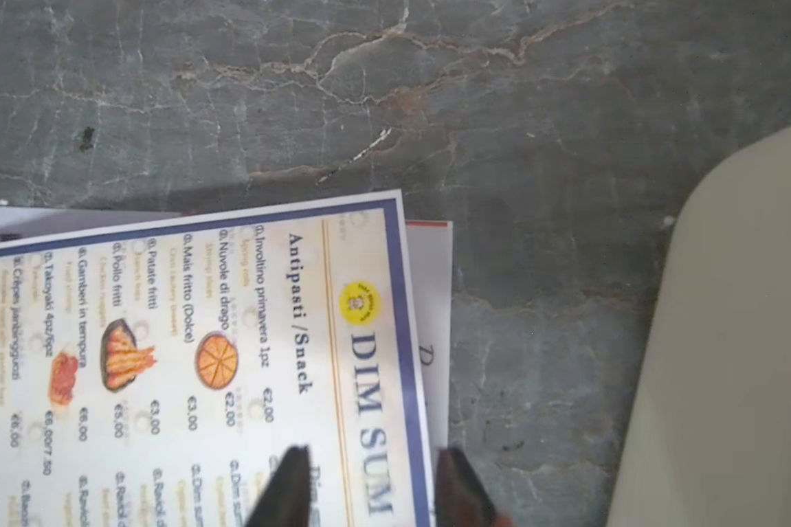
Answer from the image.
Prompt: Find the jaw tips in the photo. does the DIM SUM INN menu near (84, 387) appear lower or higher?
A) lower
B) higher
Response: B

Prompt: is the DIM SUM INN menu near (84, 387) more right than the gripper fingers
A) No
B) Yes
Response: A

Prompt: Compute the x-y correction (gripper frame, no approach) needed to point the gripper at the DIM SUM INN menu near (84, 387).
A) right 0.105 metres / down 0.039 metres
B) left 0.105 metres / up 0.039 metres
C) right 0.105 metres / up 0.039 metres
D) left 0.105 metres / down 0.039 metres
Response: D

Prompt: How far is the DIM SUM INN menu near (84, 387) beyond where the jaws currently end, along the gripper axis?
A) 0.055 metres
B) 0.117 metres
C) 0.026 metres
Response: A

